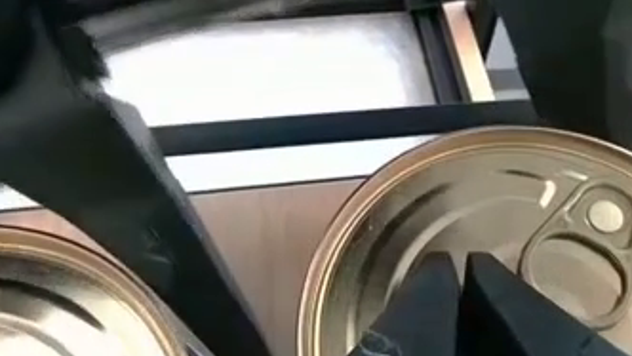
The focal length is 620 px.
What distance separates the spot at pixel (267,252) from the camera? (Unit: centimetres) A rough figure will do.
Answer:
Roughly 36 centimetres from the viewpoint.
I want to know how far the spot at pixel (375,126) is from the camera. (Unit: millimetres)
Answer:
The depth is 410 millimetres.
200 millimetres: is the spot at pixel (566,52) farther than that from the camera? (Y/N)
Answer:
N
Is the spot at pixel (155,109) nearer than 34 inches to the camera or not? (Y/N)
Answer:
Y
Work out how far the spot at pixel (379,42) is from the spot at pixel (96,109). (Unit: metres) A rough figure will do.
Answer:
Approximately 0.37 metres.
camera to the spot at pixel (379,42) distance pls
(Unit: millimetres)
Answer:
Approximately 453 millimetres.
